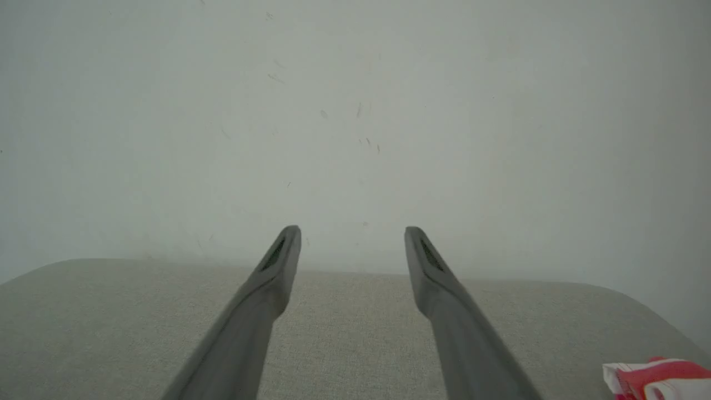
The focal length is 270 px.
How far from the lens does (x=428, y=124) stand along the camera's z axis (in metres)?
0.476

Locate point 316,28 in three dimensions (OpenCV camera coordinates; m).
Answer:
(-0.062, -0.278, 0.442)

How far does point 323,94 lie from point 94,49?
0.449 metres

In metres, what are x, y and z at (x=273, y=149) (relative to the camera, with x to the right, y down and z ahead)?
(-0.156, -0.093, 0.525)

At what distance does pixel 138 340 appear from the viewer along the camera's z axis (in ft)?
0.949

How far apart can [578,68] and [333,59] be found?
395 mm

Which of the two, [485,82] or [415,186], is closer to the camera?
[485,82]

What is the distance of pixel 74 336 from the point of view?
29.4 centimetres

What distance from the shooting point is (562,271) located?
0.544 metres

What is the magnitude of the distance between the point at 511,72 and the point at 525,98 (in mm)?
48

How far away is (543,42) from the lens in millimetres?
413

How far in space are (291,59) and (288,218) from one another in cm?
30.4

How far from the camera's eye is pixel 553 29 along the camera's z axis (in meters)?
0.405

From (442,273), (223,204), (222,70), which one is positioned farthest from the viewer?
(223,204)

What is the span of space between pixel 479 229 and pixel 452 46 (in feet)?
1.094

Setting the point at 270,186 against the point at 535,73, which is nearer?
the point at 535,73

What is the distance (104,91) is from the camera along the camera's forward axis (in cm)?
51.7

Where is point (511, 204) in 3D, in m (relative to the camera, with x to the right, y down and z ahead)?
(0.296, 0.013, 0.508)

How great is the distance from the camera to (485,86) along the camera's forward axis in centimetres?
44.4

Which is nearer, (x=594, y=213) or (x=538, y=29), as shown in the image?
(x=538, y=29)

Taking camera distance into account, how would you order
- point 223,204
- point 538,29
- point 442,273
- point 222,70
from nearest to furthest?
point 442,273 → point 538,29 → point 222,70 → point 223,204

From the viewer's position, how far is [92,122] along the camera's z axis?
0.543 metres

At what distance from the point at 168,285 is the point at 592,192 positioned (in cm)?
72.1
